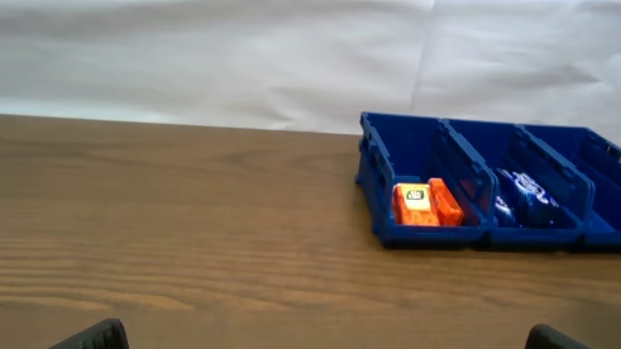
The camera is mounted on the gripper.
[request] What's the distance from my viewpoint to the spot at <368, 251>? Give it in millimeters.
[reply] about 386mm
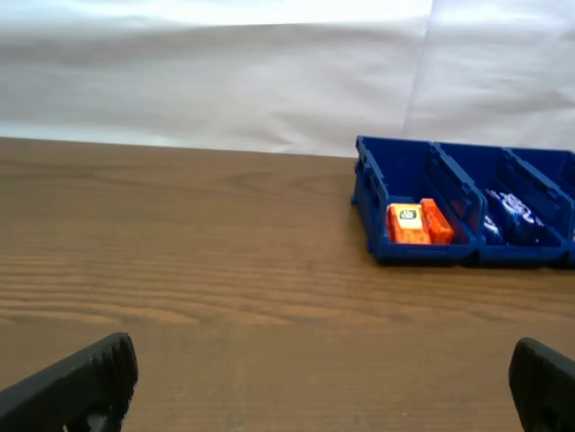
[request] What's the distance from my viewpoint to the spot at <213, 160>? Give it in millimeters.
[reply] about 573mm
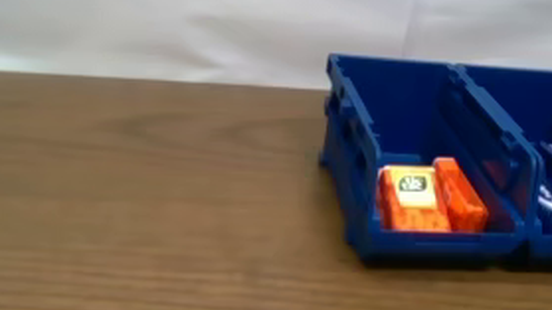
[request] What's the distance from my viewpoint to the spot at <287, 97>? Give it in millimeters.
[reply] about 603mm
